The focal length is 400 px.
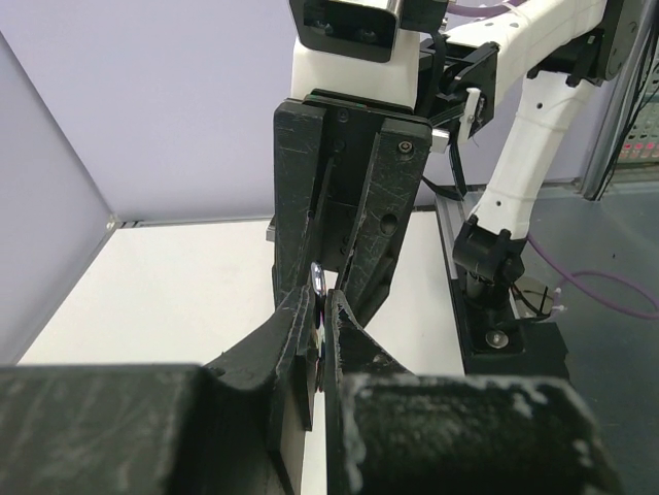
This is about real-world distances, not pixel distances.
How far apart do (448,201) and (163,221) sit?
651 mm

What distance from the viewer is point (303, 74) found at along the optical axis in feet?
0.591

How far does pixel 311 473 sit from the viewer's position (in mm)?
473

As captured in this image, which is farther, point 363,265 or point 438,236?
point 438,236

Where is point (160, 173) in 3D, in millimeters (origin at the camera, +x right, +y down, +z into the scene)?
(-375, -167, 865)

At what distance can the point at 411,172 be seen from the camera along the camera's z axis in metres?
0.177

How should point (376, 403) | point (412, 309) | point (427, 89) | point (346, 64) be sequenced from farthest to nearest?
point (412, 309)
point (427, 89)
point (346, 64)
point (376, 403)

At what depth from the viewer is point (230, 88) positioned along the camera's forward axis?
28.67 inches

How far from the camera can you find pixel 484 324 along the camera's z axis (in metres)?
0.586

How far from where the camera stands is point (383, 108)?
0.603 ft

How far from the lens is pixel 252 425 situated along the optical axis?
4.9cm

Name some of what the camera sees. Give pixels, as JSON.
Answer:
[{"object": "shackle", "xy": [317, 282]}]

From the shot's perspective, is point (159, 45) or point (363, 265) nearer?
point (363, 265)

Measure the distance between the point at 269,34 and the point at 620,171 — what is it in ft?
2.430

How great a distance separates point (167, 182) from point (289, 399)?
910 millimetres

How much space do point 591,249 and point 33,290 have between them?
0.987 m

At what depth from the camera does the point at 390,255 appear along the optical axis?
19.4 cm

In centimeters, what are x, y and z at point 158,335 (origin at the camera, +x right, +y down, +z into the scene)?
(-28.7, 13.7, 65.5)
